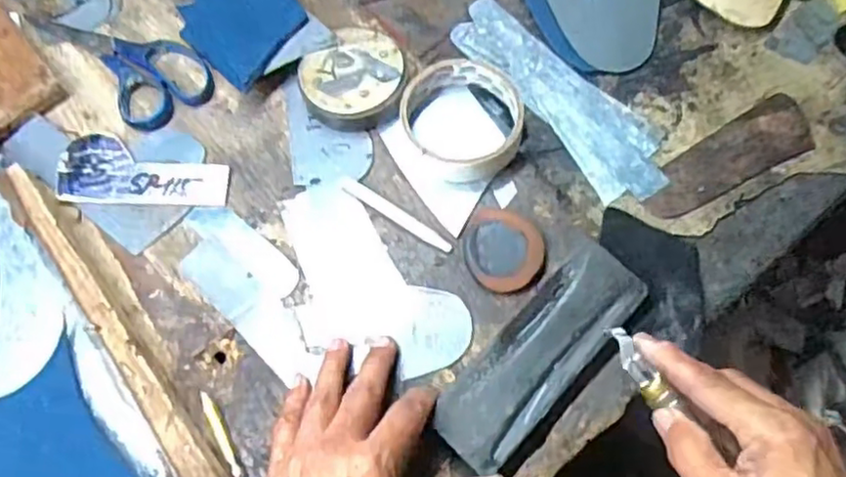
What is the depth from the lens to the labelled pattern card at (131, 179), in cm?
47.0
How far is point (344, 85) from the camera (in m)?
0.460
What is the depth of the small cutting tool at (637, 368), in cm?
37.8
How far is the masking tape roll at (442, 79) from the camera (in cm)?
45.9
